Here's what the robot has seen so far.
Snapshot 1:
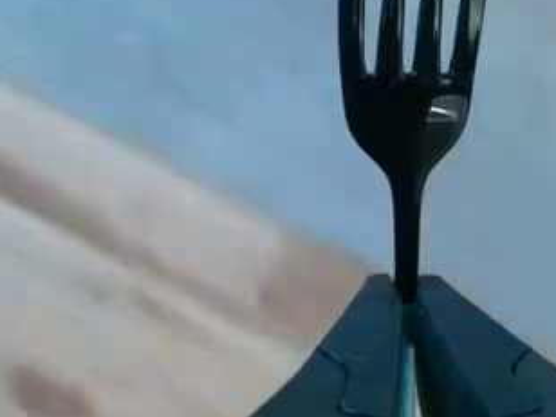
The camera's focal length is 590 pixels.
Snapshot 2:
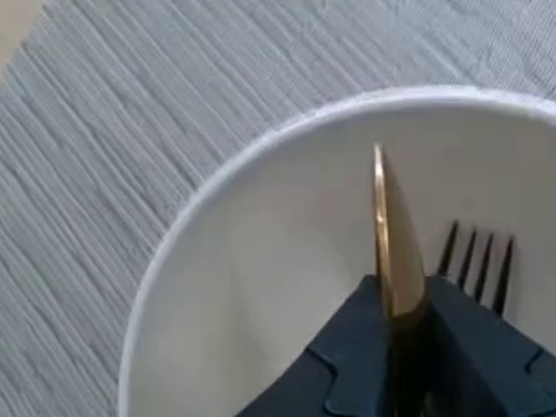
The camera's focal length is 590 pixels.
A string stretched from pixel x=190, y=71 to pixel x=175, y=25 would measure 0.018 m.
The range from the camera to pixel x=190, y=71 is 0.213 m.
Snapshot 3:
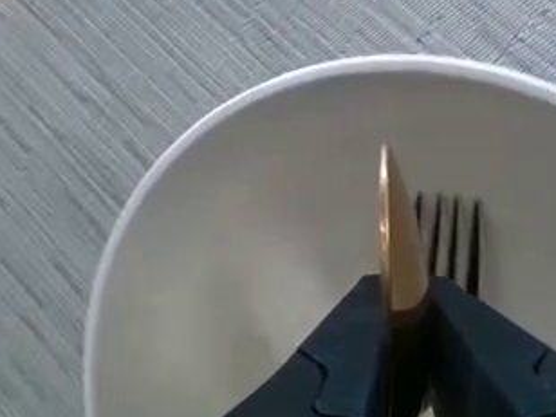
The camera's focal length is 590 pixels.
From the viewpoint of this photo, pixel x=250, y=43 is 0.189 m away.
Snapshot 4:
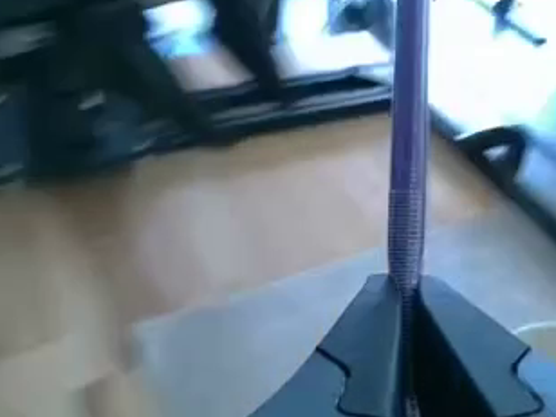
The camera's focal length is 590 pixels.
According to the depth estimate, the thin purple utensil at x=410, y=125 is 0.105 m from the camera.
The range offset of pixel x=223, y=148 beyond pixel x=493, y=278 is 0.112 m.
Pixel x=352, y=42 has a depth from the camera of 0.761 m.
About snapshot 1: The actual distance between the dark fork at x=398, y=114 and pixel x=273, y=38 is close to 0.138 m.
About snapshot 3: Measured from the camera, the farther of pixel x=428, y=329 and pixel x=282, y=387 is pixel x=428, y=329.
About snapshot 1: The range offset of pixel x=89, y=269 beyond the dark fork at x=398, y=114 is 0.146 m.
